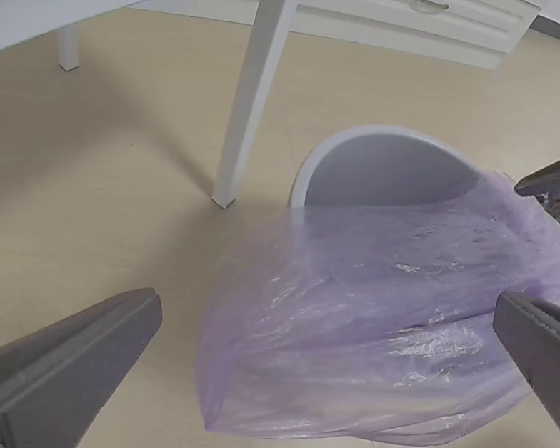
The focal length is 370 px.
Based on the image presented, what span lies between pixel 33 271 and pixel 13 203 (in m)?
0.101

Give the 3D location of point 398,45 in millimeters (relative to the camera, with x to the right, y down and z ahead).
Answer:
(317, -469, 875)

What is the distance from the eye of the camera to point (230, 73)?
67.0 centimetres

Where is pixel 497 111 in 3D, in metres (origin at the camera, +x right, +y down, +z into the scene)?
(0.594, -0.280, 0.869)

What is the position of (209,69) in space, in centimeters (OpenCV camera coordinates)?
(-14.0, -28.7, 66.0)

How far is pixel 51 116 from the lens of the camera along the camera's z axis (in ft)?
1.680

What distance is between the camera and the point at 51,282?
0.408 m

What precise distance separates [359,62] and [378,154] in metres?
0.578

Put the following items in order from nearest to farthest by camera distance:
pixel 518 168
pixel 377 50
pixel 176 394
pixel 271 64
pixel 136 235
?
pixel 271 64, pixel 176 394, pixel 136 235, pixel 518 168, pixel 377 50

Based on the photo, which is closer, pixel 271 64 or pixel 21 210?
pixel 271 64

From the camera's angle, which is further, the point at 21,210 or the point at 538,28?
the point at 538,28

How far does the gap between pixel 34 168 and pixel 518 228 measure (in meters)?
0.574

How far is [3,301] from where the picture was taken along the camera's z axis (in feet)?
1.246

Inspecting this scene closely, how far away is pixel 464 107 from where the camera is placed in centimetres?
83.1

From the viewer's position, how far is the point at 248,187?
551 millimetres

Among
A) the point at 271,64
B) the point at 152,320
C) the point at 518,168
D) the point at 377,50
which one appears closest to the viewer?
the point at 152,320

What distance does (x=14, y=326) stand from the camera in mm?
372

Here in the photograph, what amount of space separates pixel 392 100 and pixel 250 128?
1.621 ft

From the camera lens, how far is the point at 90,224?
1.495ft

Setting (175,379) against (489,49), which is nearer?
(175,379)

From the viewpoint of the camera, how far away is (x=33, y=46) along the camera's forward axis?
1.859 ft

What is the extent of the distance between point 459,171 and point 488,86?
823mm

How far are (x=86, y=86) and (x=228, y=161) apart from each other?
0.323m
